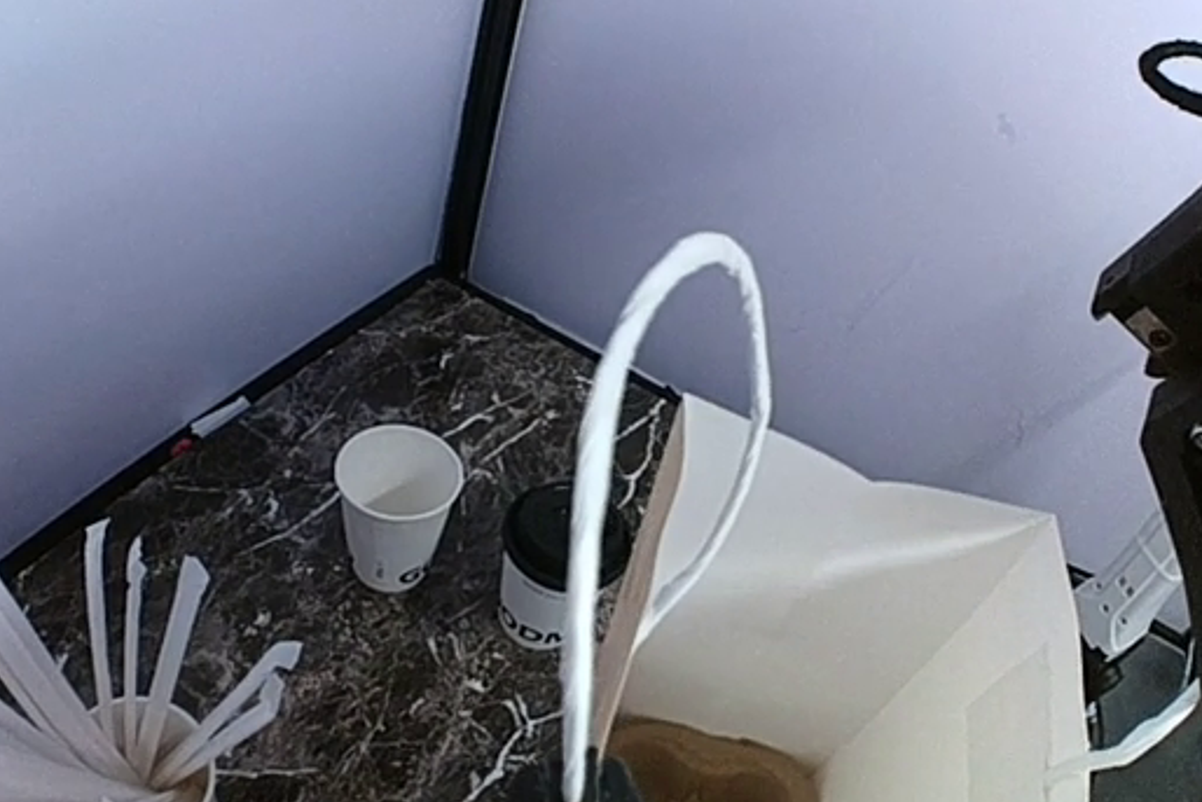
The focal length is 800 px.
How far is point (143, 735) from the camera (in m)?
0.373
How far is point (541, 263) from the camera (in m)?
0.941
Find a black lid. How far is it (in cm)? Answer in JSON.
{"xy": [536, 527], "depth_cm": 52.0}
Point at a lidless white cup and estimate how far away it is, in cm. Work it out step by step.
Position in the image: (401, 475)
Opposite edges: (338, 483), (443, 528)
Size in pixels = √((443 - 338)² + (528 - 483)²) = 114 px
Real size ≈ 7.9 cm
Distance = focal length · real size / size in pixels = 800 · 7.9 / 114 = 55.4 cm
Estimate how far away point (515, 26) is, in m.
0.804
